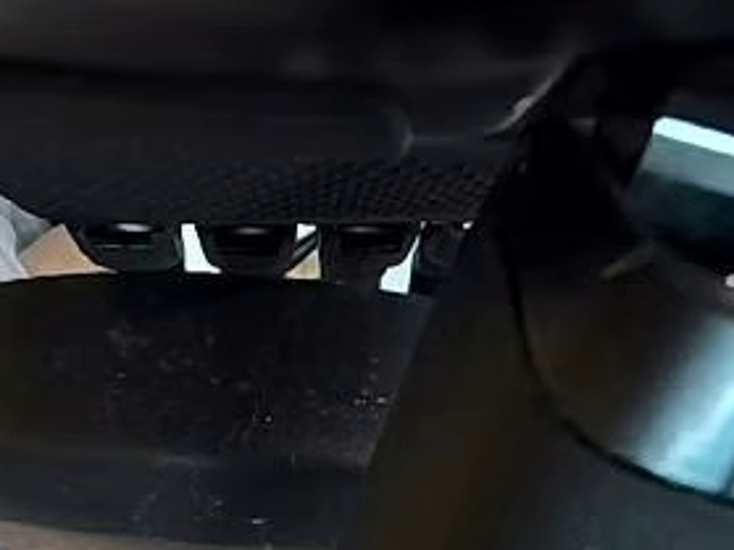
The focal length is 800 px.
Is the distance from the camera to point (x=488, y=125) smaller than the distance from the camera to point (x=322, y=388)?
[A] Yes [B] No
=> A
What's the depth to point (x=38, y=196)?
[A] 7.8 centimeters [B] 5.4 centimeters
=> A
the depth at point (x=582, y=130)?
[A] 11.5 centimeters [B] 1.6 centimeters [C] 5.9 centimeters [D] 3.0 centimeters
=> C
depth check: point (x=177, y=211) vs point (x=461, y=506), which is farther
[A] point (x=461, y=506) [B] point (x=177, y=211)
=> B
